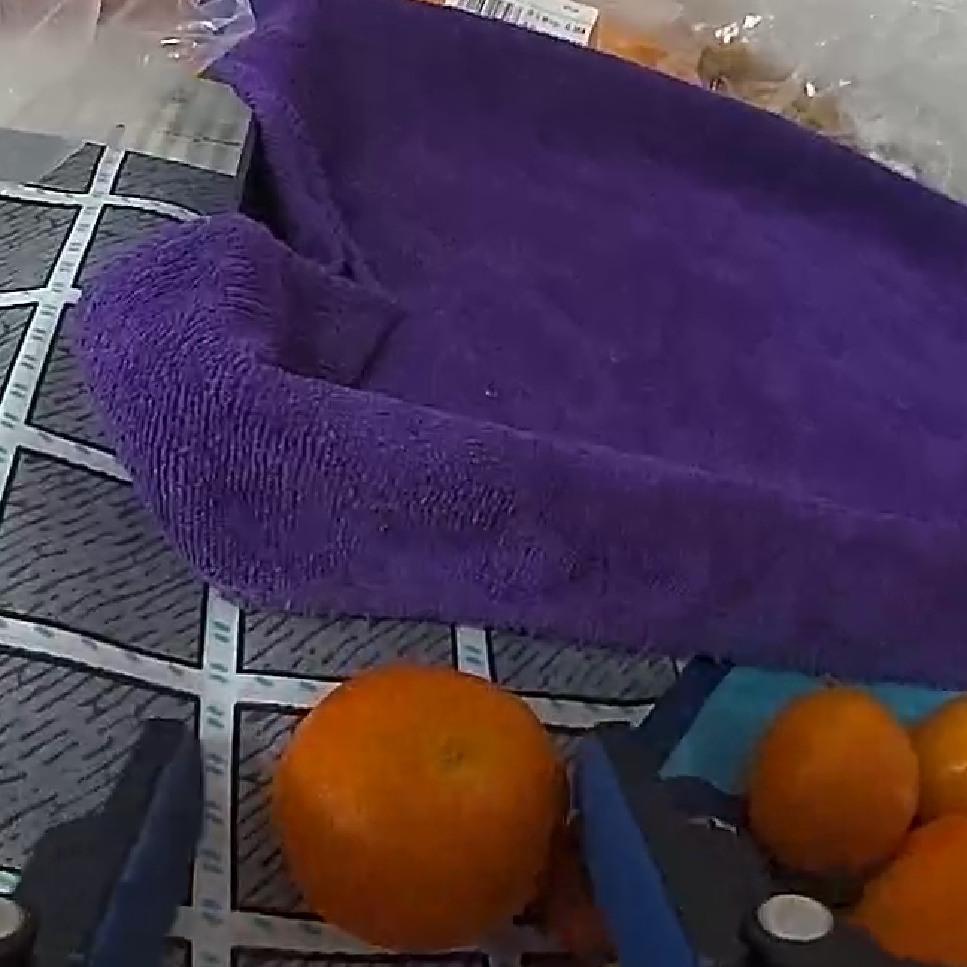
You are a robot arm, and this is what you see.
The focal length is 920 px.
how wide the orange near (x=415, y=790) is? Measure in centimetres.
Roughly 3.7 centimetres
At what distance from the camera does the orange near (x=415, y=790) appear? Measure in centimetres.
Roughly 10.7 centimetres
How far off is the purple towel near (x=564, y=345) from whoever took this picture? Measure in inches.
Roughly 8.3 inches
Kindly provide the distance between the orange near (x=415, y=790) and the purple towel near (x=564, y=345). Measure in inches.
Roughly 5.2 inches
